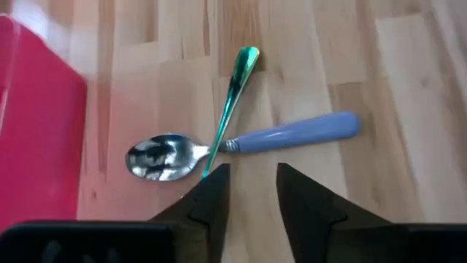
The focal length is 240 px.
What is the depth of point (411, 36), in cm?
17.3
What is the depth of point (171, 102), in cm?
19.2
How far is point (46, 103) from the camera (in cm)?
15.9
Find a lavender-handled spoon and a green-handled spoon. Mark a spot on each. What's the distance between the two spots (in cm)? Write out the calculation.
Lavender-handled spoon: pixel (284, 135), depth: about 16.4 cm
Green-handled spoon: pixel (232, 95), depth: about 17.9 cm
Gap in the image plane: about 4.7 cm
Depth gap = 17.9 - 16.4 = 1.5 cm
Total distance = sqrt(gap in the image plane^2 + depth gap^2) = sqrt(4.7^2 + 1.5^2) = 4.9 cm
